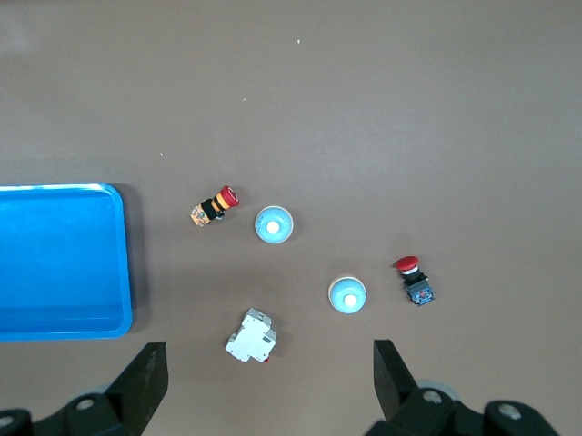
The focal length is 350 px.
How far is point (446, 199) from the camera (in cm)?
58.7
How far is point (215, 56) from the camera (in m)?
0.568
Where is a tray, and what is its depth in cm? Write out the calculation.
Position in the image: (64, 250)
Opposite edges: (62, 184), (66, 338)
Size in the image = sqrt((66 - 62)^2 + (338 - 184)^2) = 154 px
Physical size ≈ 26.1 cm
Distance from the camera = focal length * physical size / size in the image = 350 * 26.1 / 154 = 59.3 cm
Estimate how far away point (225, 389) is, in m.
0.632
